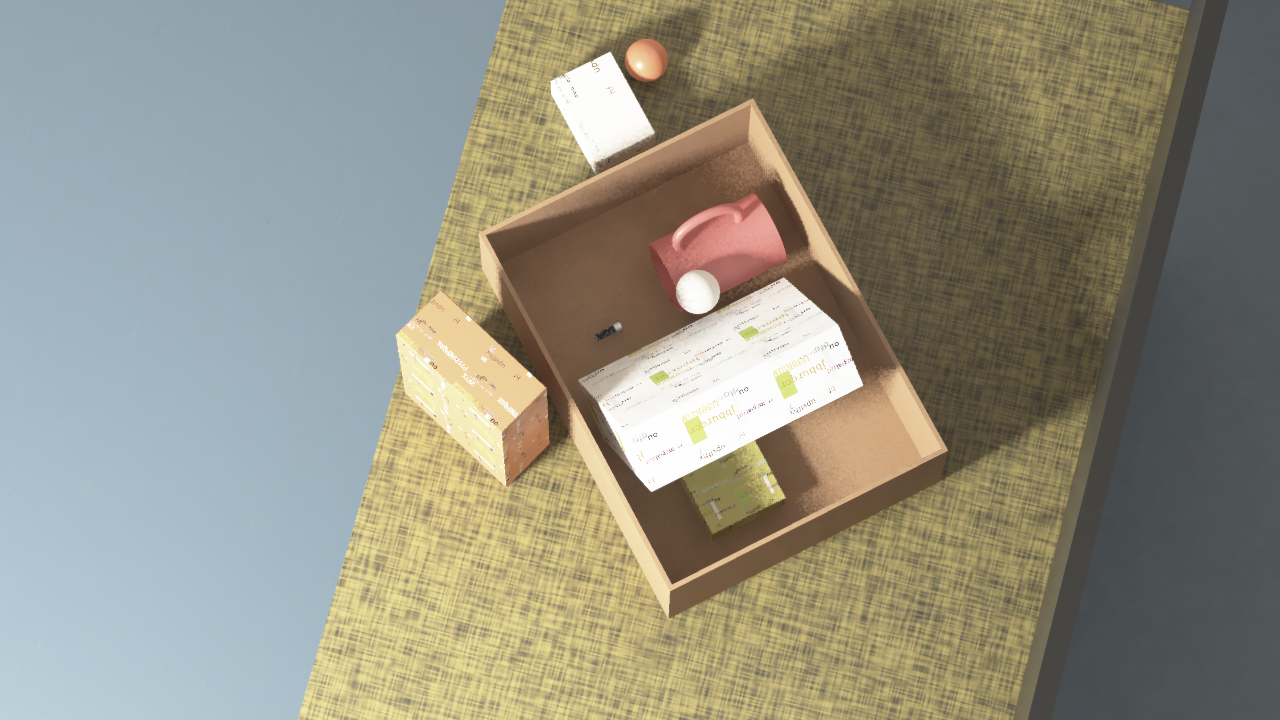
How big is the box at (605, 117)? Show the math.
True size ≈ 10.5 cm
Endpoints: (578, 67), (628, 158)
Apparent size = √((628 − 578)² + (158 − 67)²) = 104 px
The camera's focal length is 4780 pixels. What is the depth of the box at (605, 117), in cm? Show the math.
Distance = focal length × true size / apparent size = 4780 × 10.5 / 104 = 482.6 cm
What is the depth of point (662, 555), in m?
4.66
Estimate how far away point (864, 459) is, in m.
4.68
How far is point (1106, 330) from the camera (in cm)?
472.5
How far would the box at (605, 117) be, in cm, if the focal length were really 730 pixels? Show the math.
Distance = focal length × true size / apparent size = 730 × 10.5 / 104 = 73.7 cm
